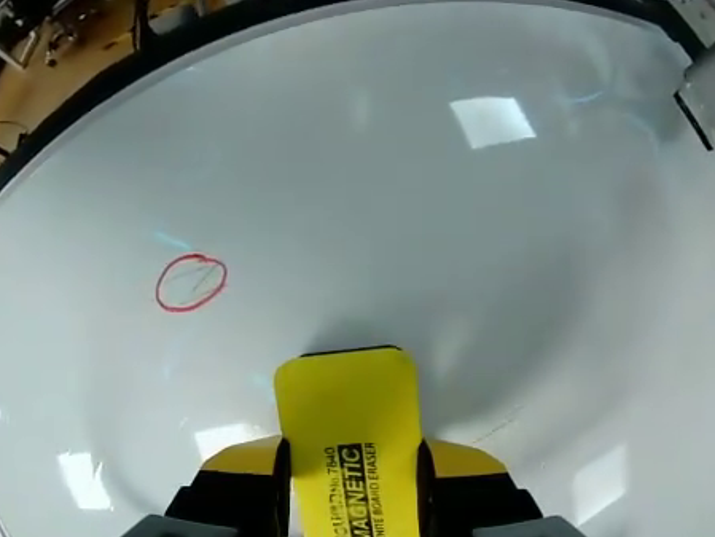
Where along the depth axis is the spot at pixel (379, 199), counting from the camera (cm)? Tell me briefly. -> About 14.5 cm.
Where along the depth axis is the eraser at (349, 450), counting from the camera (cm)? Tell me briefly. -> About 9.3 cm.
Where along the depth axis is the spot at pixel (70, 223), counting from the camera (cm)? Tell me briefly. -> About 15.2 cm.
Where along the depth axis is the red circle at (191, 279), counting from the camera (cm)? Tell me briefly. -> About 14.2 cm.
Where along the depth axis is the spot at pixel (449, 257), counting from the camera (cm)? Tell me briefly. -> About 14.0 cm.
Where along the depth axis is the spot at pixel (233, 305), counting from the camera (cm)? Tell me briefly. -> About 14.0 cm.
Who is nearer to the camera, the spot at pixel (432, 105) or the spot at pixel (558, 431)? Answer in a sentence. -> The spot at pixel (558, 431) sits closer.
